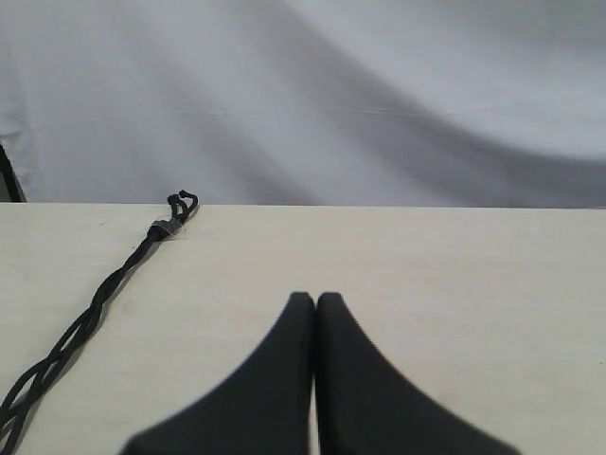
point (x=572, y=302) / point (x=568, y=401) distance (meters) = 0.137
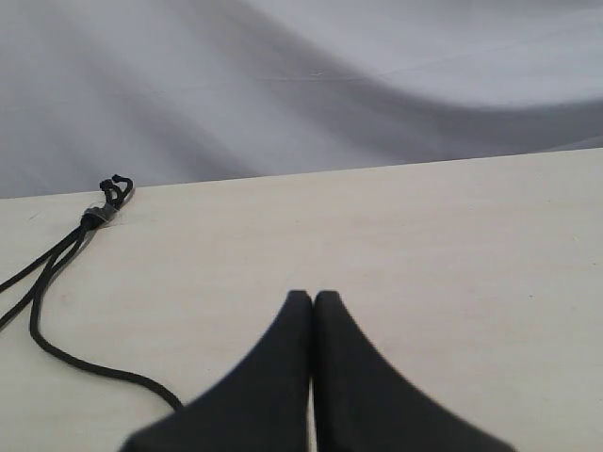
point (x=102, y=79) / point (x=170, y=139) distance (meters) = 0.175
